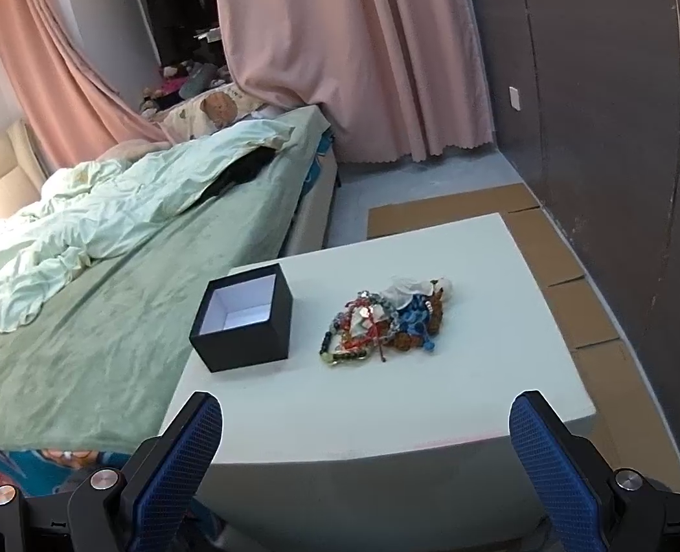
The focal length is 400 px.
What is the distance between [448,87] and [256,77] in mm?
865

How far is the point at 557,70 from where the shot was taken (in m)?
0.87

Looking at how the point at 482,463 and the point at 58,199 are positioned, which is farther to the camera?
the point at 58,199

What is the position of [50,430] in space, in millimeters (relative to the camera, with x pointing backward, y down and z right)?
(-442, 221, -432)

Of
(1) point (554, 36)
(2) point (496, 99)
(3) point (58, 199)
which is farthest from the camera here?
(2) point (496, 99)

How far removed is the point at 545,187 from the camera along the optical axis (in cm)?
124.9

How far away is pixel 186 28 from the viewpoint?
6.300 ft

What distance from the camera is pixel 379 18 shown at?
1450mm

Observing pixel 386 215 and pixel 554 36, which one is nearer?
pixel 554 36

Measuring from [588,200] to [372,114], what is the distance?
44.67 inches

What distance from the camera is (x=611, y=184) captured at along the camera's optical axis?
746 millimetres

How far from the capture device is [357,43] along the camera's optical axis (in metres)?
1.54

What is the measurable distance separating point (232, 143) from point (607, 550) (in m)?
1.15

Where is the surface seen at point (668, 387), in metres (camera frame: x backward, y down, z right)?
(-0.576, 0.221, 0.654)

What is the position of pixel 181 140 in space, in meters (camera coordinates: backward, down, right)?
(-1.951, -0.734, -0.859)

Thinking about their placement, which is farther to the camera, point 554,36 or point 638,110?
point 554,36

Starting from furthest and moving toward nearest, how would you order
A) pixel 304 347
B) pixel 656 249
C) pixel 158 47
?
pixel 158 47 > pixel 656 249 > pixel 304 347

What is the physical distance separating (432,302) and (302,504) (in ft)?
0.86

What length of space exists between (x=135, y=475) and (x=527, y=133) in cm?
155.8

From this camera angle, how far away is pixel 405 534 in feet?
1.39

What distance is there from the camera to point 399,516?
38.3 cm

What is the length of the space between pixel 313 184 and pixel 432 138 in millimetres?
750

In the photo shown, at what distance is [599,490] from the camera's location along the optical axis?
6.0 cm
